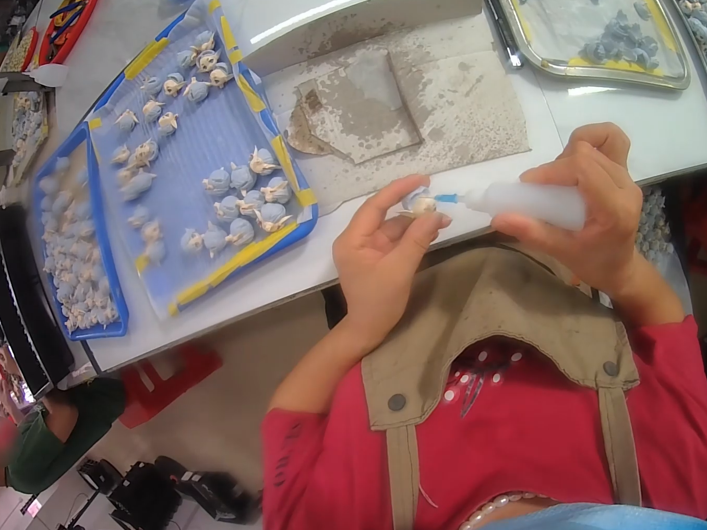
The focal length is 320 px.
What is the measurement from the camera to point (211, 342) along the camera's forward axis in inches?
51.59

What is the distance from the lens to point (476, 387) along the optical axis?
21.0 centimetres

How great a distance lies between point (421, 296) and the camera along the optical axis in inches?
10.62

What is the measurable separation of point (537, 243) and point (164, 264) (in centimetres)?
39.0

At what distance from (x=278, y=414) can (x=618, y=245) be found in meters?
0.350

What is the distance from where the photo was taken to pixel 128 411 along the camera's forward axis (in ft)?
3.078

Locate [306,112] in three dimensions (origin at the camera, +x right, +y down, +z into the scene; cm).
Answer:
(-4.8, -15.1, 28.9)

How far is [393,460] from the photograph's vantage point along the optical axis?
0.178 metres

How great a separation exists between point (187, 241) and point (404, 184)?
9.43 inches

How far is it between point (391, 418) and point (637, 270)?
0.724 ft

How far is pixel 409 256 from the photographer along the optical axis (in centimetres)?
23.2

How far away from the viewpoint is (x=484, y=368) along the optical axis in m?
0.215

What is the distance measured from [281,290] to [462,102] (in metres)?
0.270

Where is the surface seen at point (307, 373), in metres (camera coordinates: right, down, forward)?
(-0.049, 0.109, 0.313)

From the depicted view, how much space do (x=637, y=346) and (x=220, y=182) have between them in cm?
42.0

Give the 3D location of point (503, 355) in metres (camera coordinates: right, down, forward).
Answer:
(0.112, 0.067, 0.215)

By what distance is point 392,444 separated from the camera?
18.9cm

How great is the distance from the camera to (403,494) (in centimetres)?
15.8
